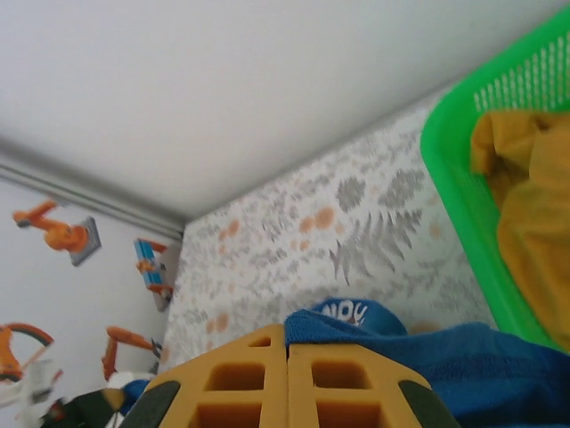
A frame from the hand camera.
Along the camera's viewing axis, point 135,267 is 90.2 cm out.
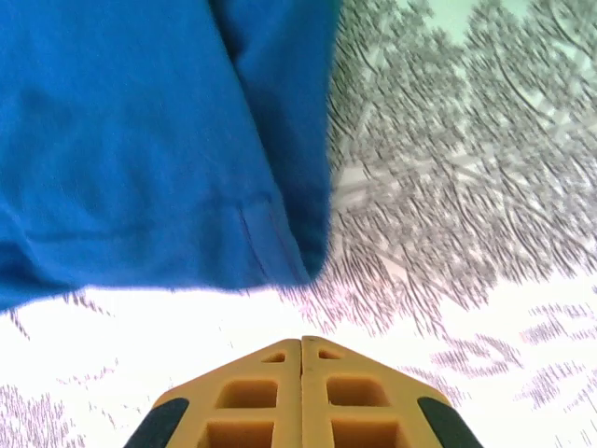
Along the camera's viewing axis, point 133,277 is 12.3 cm out.
